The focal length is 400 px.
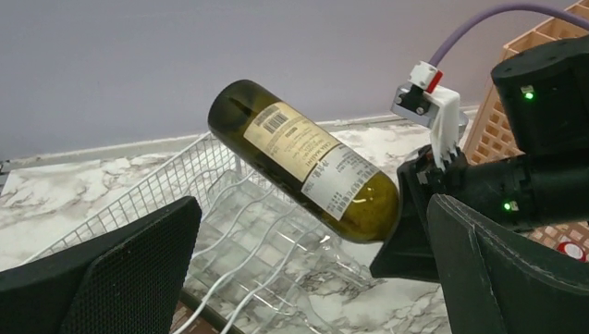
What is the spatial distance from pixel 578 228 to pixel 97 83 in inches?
29.97

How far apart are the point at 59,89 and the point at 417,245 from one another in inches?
24.11

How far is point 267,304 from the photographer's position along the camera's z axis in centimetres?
53.7

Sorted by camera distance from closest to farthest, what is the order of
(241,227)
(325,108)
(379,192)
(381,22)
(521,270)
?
1. (521,270)
2. (379,192)
3. (241,227)
4. (381,22)
5. (325,108)

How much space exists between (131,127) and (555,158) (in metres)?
0.67

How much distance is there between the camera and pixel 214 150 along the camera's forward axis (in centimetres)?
74.3

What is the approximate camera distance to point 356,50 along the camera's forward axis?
2.326 feet

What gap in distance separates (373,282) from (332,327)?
8.7cm

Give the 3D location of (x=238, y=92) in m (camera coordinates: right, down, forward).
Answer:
(-0.054, -0.073, 0.398)

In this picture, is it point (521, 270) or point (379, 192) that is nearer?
point (521, 270)

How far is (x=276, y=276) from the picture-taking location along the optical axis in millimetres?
566

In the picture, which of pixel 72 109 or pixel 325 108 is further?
pixel 325 108

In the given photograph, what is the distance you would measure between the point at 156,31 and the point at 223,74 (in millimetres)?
124

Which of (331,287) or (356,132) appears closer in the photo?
(331,287)

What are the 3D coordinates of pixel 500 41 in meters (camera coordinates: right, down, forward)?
(0.410, -0.250, 0.751)

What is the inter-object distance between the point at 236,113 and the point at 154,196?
33.8cm

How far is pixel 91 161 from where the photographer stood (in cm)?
72.7

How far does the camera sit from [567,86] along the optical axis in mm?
221

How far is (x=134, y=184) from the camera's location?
2.244 feet

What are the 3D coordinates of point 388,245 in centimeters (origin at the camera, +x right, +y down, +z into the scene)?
(8.3, 6.9, 34.7)

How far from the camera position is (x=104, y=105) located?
700 mm

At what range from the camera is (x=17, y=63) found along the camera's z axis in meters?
0.62

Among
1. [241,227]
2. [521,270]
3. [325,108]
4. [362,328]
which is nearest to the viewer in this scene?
[521,270]
